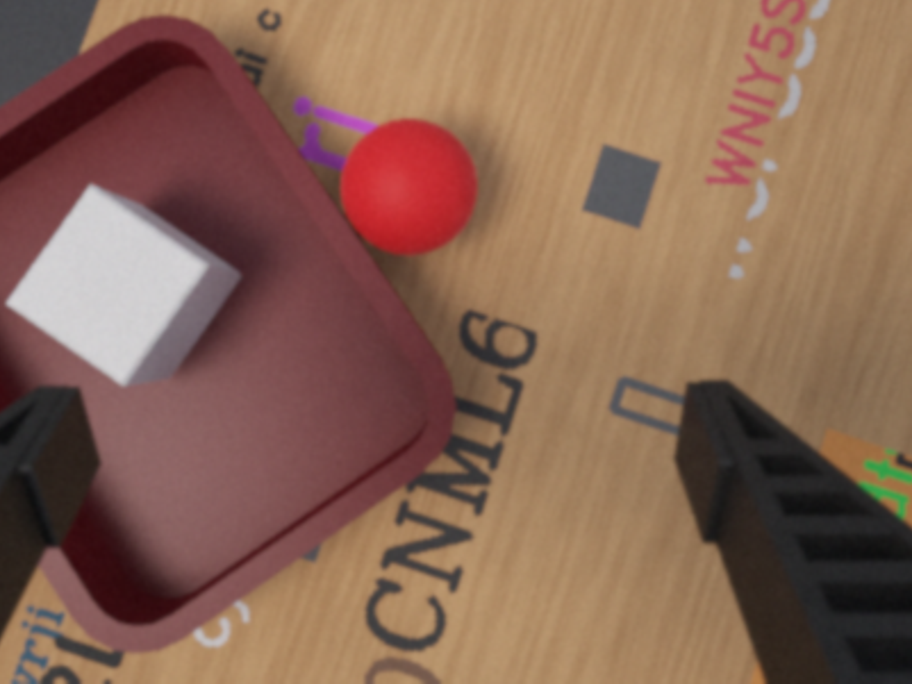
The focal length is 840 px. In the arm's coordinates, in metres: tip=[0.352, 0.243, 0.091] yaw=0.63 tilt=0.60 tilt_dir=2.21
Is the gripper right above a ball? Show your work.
Ball: at (408, 187)
Going straight down, the gripper lands at: (413, 380)
Error right in the picture ≈ 0.000 m
Error up in the picture ≈ 0.053 m
Picture right, in the arm's axes = (cos(yaw), sin(yaw)) = (cos(0.63), sin(0.63)) = (0.808, 0.589)
Picture up, in the arm's axes = (-sin(yaw), cos(yaw)) = (-0.589, 0.808)
Move = error right × picture right + error up × picture up = 0.000 × (0.808, 0.589) + 0.053 × (-0.589, 0.808) = (-0.031, 0.043) m
New position = tip + move = (0.352, 0.243) + (-0.031, 0.043) = (0.321, 0.286) m
Distance to move = √((-0.031)² + 0.043²) = 0.053 m
Lined up (within 0.02 m)? 0.053 ≥ 0.02, so no
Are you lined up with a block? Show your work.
Block: at (123, 289)
Going straight down, the gripper lands at: (413, 380)
Error right in the picture ≈ -0.075 m
Error up in the picture ≈ 0.026 m
Picture right, in the arm's axes = (cos(yaw), sin(yaw)) = (cos(0.63), sin(0.63)) = (0.808, 0.589)
Picture up, in the arm's axes = (-sin(yaw), cos(yaw)) = (-0.589, 0.808)
Move = error right × picture right + error up × picture up = -0.075 × (0.808, 0.589) + 0.026 × (-0.589, 0.808) = (-0.076, -0.023) m
New position = tip + move = (0.352, 0.243) + (-0.076, -0.023) = (0.276, 0.220) m
Distance to move = √((-0.076)² + (-0.023)²) = 0.079 m
Lined up (within 0.02 m)? 0.079 ≥ 0.02, so no
